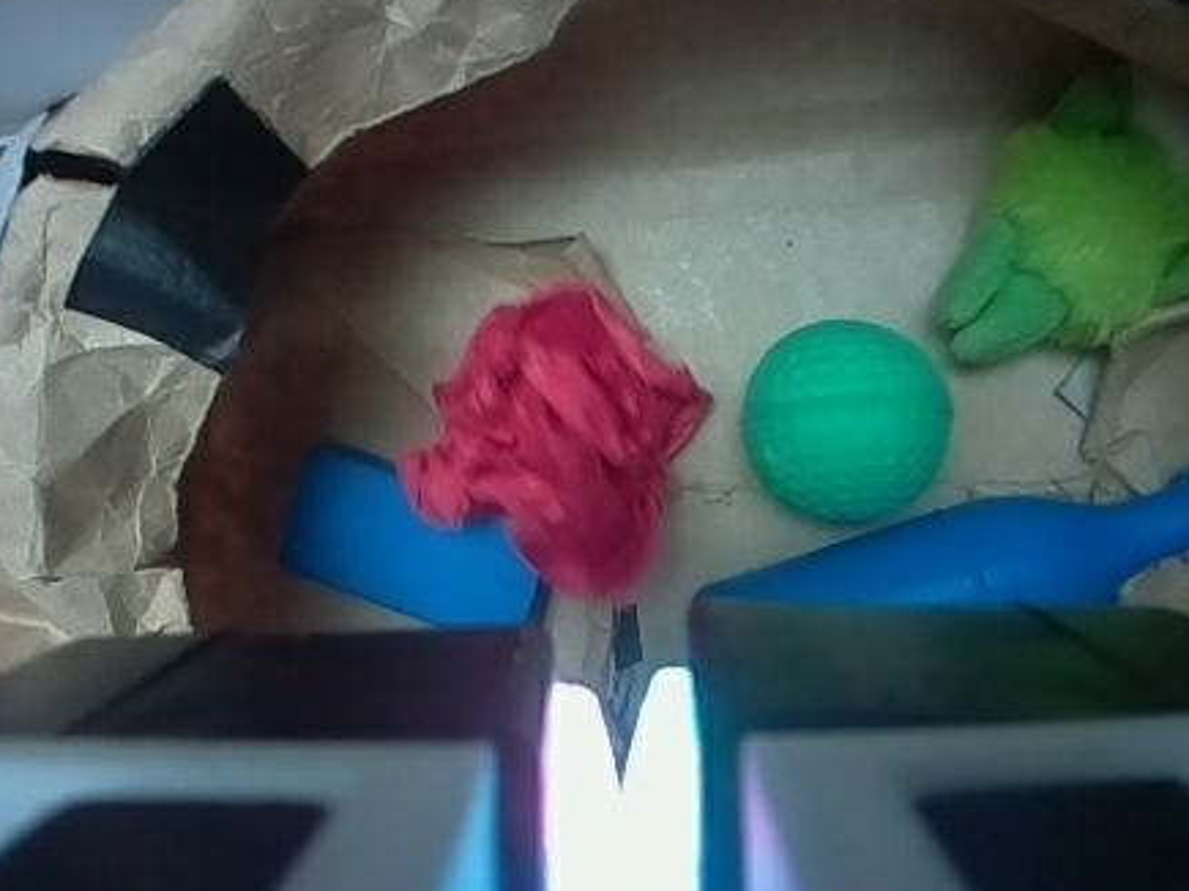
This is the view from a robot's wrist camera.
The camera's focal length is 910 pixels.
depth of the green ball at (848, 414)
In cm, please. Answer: 16.4 cm
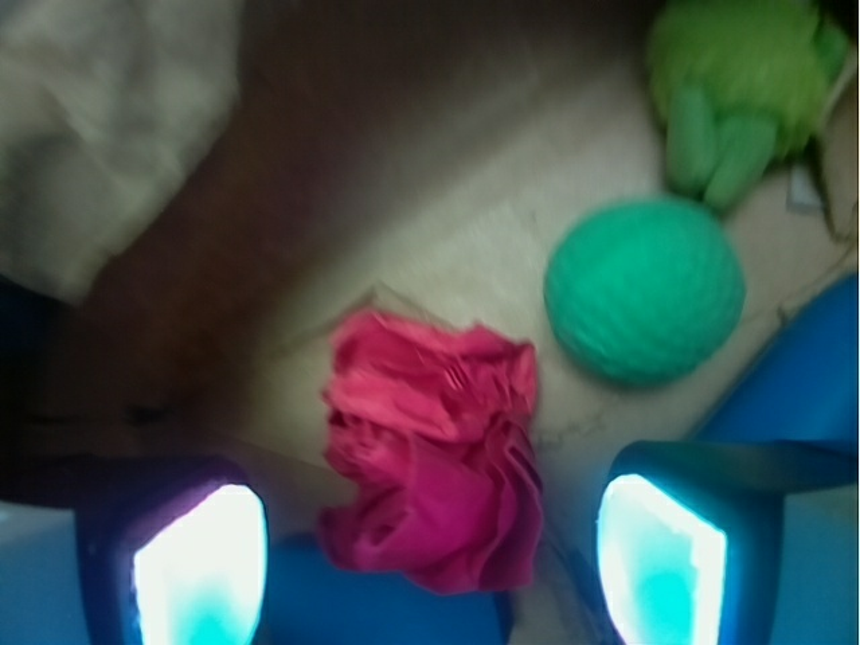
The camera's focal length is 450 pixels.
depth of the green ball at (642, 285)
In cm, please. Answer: 8.2 cm
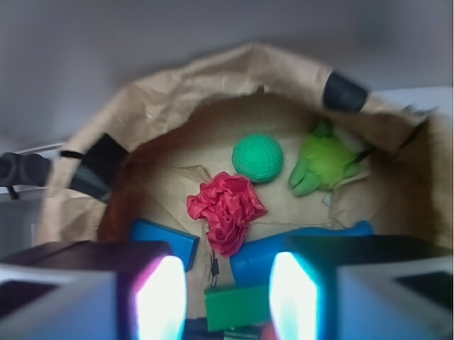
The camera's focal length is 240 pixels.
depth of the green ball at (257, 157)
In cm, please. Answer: 18.2 cm
